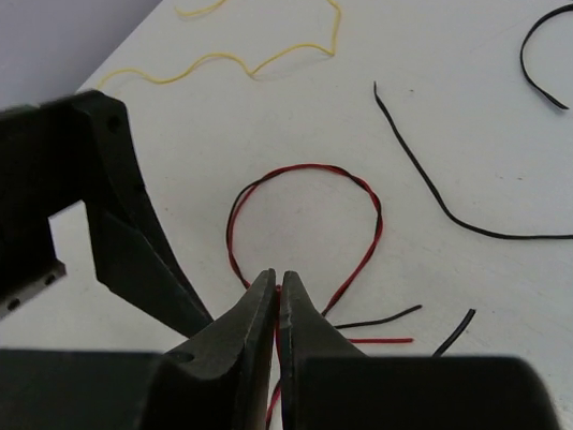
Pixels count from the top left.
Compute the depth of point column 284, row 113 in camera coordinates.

That's 51.2 cm.

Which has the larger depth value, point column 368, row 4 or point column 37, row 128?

Point column 368, row 4 is the more distant one.

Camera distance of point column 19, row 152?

Maybe 16.2 cm.

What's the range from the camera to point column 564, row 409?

It's roughly 28.1 cm from the lens.

